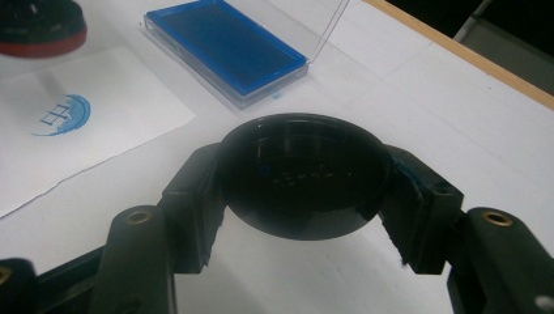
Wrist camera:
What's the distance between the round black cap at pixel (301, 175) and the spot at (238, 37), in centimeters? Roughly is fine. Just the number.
21
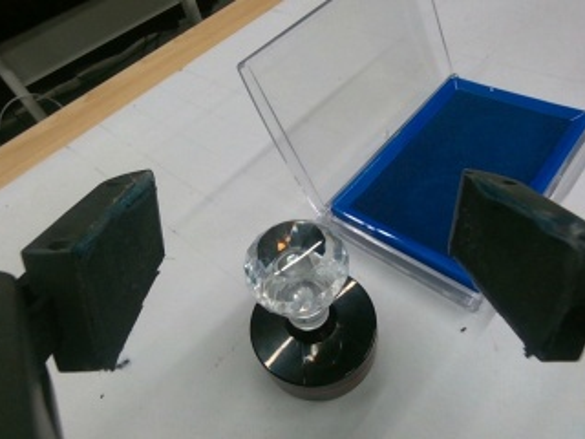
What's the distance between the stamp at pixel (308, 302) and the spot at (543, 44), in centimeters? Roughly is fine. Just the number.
29
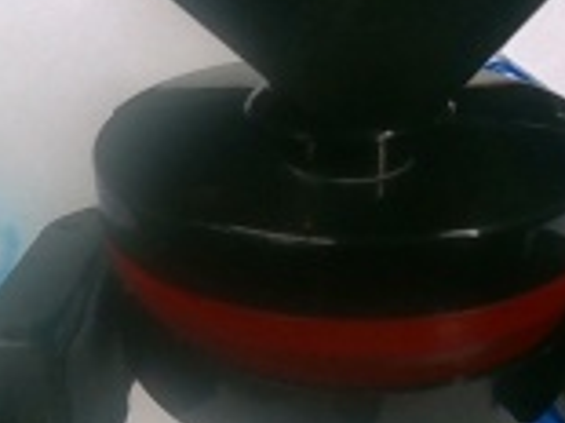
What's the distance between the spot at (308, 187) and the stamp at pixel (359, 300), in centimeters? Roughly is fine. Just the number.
1
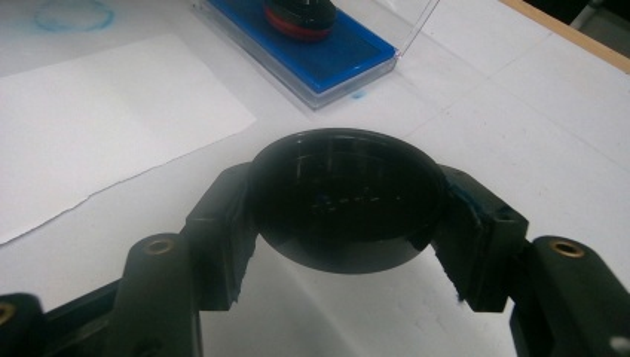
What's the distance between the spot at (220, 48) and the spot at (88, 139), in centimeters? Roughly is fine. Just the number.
11
